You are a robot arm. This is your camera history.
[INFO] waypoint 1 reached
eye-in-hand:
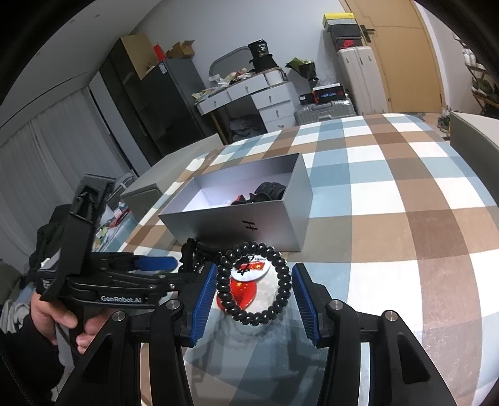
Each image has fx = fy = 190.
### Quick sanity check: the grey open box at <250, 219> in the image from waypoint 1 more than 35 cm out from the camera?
no

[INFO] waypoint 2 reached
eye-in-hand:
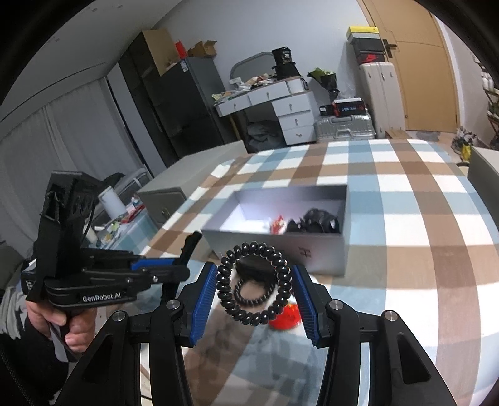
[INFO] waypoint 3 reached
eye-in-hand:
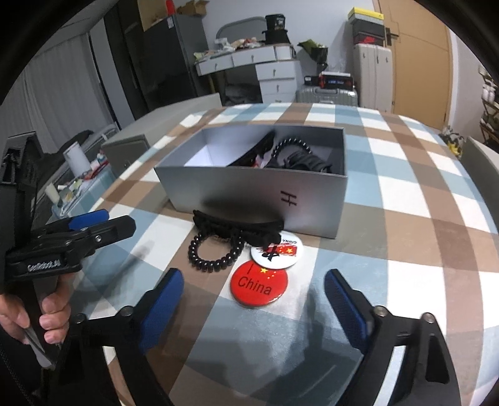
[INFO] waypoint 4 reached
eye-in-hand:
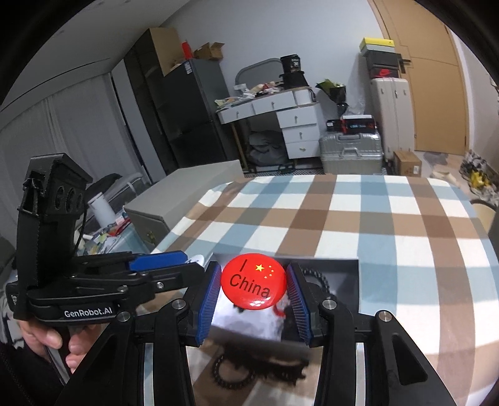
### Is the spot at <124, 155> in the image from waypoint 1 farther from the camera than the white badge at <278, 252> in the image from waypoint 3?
yes

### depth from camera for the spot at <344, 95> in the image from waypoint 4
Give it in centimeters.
134.4

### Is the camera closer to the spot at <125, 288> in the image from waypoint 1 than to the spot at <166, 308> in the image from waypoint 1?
no

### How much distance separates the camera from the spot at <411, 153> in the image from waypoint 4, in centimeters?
102.2

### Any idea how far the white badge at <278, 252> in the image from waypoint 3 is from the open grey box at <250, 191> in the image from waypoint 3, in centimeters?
5.2

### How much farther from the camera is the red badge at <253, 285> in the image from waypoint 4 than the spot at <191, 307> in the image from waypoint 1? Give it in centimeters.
3.8

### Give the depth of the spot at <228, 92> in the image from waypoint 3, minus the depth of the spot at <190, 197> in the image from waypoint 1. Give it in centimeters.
139.6

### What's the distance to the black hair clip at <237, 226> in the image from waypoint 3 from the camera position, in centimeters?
15.8

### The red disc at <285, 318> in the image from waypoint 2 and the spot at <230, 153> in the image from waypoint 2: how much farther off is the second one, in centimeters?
51.9

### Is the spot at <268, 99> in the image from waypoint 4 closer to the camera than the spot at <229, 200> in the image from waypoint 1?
no

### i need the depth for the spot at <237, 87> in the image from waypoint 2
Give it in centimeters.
170.8

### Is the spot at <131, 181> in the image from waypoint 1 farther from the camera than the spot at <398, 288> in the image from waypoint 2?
yes

